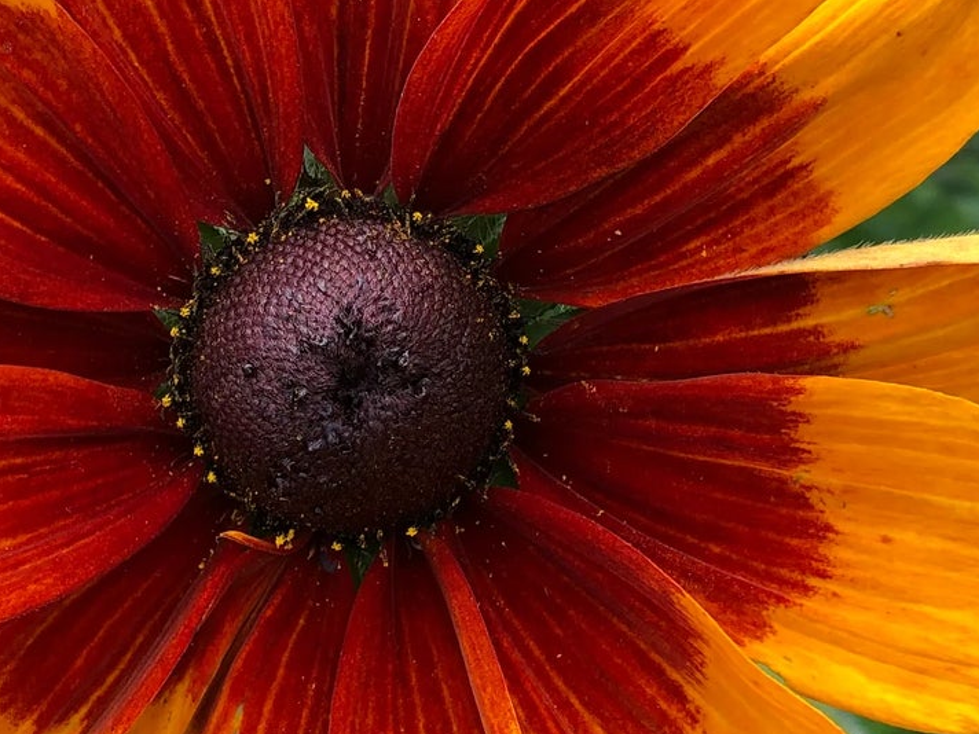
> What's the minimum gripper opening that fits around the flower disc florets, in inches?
The estimated width of the flower disc florets is 0.8 inches.
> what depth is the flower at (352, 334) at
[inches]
The camera depth at the flower at (352, 334) is 6.0 inches.
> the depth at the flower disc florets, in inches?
In camera coordinates, the flower disc florets have a depth of 6.0 inches.
